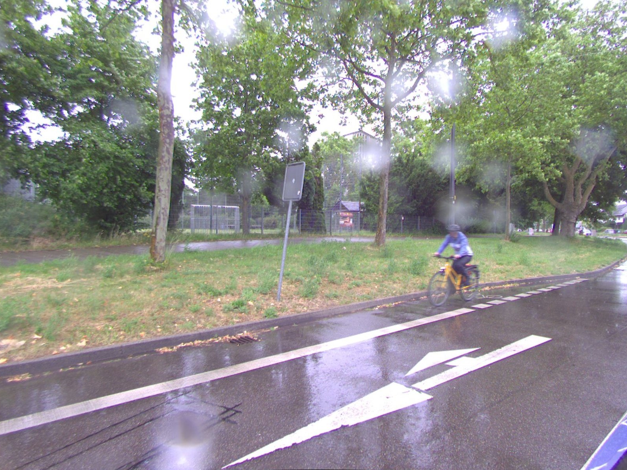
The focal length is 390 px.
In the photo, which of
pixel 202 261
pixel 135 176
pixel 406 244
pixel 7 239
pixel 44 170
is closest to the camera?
pixel 202 261

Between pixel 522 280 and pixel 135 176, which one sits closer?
pixel 522 280

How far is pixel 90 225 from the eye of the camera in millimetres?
14917

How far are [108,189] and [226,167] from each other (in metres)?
8.37

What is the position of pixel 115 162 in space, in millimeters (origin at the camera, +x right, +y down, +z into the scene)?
(-7123, -2511, 14108)

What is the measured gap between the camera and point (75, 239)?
13.6m

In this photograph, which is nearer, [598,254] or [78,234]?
[78,234]

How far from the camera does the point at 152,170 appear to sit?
1508 centimetres

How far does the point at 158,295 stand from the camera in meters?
6.53

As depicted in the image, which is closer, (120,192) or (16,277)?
(16,277)

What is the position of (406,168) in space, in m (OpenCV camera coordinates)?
(7.27, -4.98, 29.95)

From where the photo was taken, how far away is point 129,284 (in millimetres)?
7004

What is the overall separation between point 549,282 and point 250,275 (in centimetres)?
971

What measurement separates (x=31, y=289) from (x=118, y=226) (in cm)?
954

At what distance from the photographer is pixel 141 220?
6369 centimetres

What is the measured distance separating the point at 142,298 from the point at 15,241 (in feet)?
28.3

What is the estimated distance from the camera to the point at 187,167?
18.5m

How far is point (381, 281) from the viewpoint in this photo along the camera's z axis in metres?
9.33

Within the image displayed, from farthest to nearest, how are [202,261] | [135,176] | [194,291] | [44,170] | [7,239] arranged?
[135,176]
[44,170]
[7,239]
[202,261]
[194,291]

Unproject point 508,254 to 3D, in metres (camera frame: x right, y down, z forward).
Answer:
(8.02, 0.79, 15.78)

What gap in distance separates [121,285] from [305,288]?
3.31 m

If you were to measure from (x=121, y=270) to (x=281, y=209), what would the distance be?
1568cm

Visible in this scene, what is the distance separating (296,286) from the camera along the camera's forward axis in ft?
26.5
